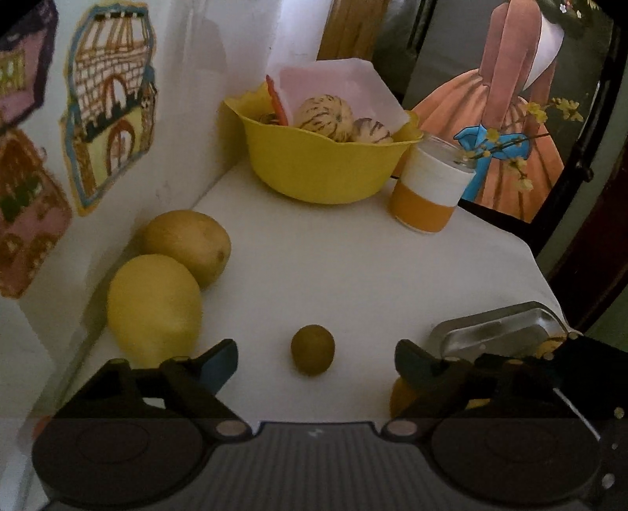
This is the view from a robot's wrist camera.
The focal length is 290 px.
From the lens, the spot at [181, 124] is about 19 cm away.
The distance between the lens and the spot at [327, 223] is 29 cm.
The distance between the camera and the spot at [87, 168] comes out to 10 cm.
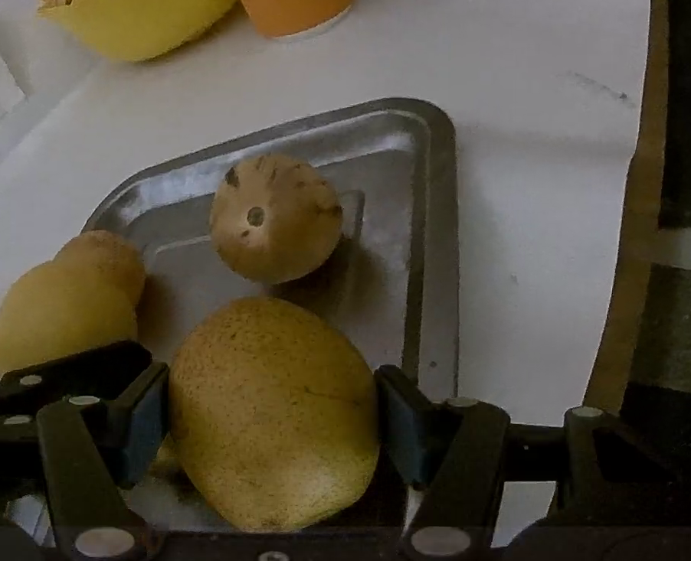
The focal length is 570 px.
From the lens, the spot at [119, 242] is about 25 cm away.
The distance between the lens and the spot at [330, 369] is 12 cm.
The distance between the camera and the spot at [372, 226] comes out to 24 cm.
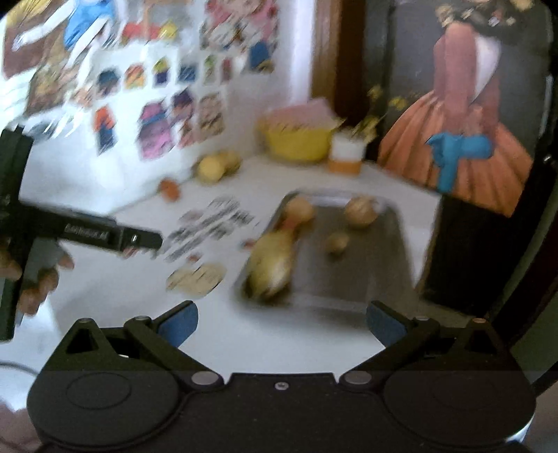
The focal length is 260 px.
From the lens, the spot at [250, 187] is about 53 cm away.
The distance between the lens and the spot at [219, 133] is 56 cm.
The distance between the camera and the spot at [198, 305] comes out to 27 cm.
